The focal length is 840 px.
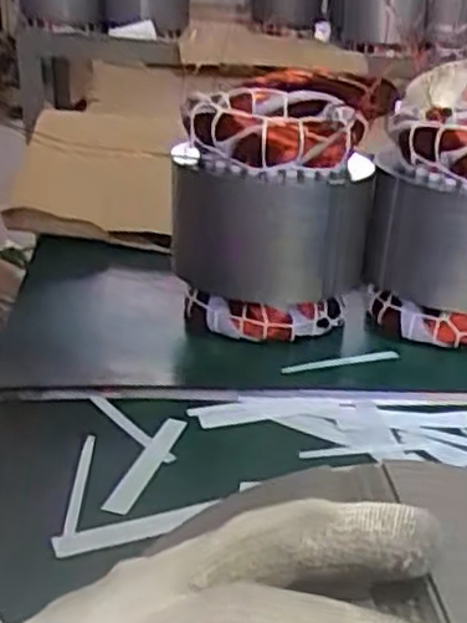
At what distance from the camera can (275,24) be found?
80.60 inches

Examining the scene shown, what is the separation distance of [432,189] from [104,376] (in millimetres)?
281

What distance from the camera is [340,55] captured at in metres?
1.789

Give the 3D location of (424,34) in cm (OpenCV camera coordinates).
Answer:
(43.2, -61.8, 195.8)

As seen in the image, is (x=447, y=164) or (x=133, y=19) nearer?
(x=447, y=164)

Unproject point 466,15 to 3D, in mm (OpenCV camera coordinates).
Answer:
(503, -630, 1865)

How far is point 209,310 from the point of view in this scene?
666 mm

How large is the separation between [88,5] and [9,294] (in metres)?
0.904

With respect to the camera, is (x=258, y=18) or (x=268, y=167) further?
(x=258, y=18)

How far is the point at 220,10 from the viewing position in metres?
2.242

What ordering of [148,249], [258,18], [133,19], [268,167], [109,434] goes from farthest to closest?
1. [258,18]
2. [133,19]
3. [148,249]
4. [268,167]
5. [109,434]

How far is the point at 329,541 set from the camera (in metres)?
0.156

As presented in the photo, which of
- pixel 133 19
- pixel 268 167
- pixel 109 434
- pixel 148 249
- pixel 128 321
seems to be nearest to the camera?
pixel 109 434

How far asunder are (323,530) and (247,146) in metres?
0.478

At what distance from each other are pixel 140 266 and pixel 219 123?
0.752 feet

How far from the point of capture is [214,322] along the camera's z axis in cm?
66.7

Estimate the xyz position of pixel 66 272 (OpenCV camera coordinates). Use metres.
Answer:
(-0.153, -0.033, 0.809)

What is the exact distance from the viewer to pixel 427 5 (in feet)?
6.278

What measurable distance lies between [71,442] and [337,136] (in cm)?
27.9

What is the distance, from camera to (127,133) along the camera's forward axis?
6.116ft

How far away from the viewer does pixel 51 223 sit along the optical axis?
0.841 m

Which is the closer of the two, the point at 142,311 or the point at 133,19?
the point at 142,311

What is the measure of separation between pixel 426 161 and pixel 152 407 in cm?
27.3
